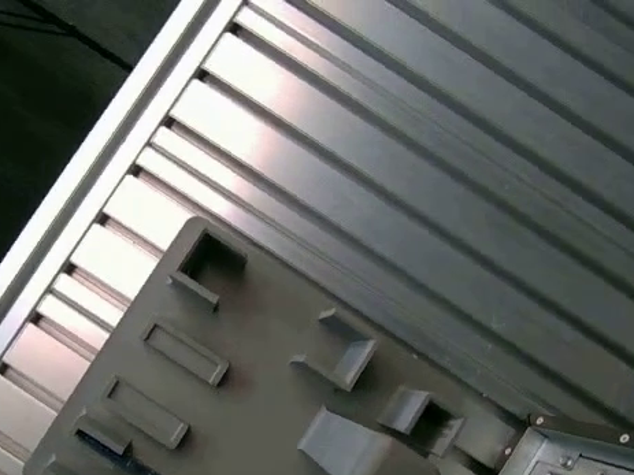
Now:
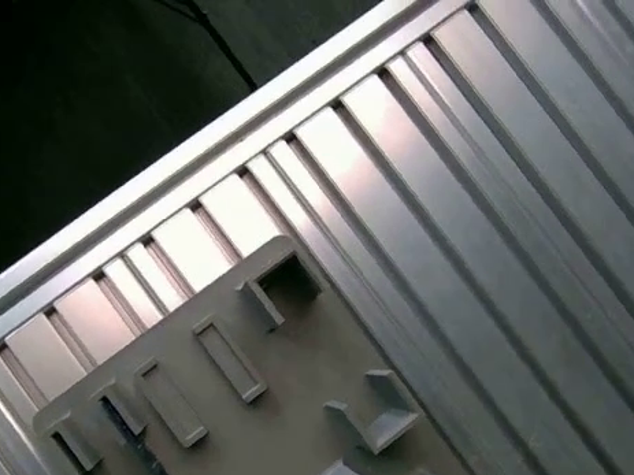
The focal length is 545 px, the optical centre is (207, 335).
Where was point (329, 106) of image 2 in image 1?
[194, 77]
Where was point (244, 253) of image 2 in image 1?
[164, 247]
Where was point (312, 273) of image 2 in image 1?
[231, 242]
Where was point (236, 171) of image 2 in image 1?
[129, 172]
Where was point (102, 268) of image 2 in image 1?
[36, 310]
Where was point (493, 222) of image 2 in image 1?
[387, 132]
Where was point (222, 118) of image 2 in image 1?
[97, 126]
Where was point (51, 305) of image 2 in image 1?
[1, 362]
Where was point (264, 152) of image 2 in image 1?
[149, 144]
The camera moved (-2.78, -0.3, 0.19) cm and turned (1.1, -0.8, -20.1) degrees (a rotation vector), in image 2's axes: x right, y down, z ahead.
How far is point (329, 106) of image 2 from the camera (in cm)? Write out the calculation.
Same point in image 1: (194, 77)
Lens distortion: small
With the camera's turn undone = (194, 77) rotated by (-1.1, 0.8, 20.1) degrees = (288, 102)
Parallax in x = 288 - 329 = -41 px
Pixels from centre = 288 - 207 = 81 px
Depth = (focal length * move right - pixels from centre * move ahead) / parallax = (545 * (-2.78) - 81 * 0.19) / (-41) = (-1515.1 - 15.39) / (-41) = -1530.49 / (-41) = 37.3 cm
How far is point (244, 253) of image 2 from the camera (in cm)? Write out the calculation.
Same point in image 1: (164, 247)
Lens distortion: small
With the camera's turn undone = (164, 247) rotated by (-1.1, 0.8, 20.1) degrees = (203, 249)
Parallax in x = 203 - 244 = -41 px
Pixels from centre = 203 - 207 = -4 px
Depth = (focal length * move right - pixels from centre * move ahead) / parallax = (545 * (-2.78) - (-4) * 0.19) / (-41) = (-1515.1 - (-0.76)) / (-41) = -1514.34 / (-41) = 36.9 cm
